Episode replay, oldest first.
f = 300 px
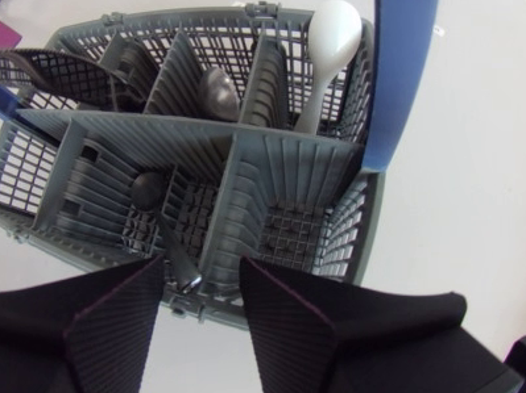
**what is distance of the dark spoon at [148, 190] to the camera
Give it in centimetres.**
roughly 19.2 cm

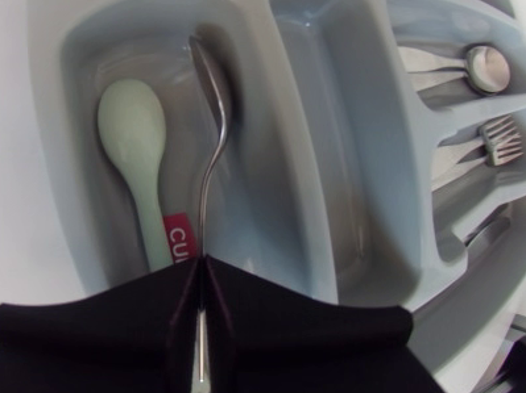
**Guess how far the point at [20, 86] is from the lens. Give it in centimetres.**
roughly 8.5 cm

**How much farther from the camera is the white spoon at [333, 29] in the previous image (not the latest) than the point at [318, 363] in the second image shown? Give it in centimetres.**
8.5 cm

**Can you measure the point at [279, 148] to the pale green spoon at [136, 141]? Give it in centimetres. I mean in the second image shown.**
roughly 4.8 cm

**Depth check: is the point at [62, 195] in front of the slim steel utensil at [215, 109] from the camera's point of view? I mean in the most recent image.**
yep

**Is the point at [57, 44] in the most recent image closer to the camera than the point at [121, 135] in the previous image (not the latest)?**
yep

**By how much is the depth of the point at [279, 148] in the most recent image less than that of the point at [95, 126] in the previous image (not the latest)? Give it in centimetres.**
5.8 cm

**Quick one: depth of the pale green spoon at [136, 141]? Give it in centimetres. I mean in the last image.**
roughly 9.3 cm

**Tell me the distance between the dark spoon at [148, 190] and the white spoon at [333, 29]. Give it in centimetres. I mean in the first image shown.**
roughly 15.2 cm

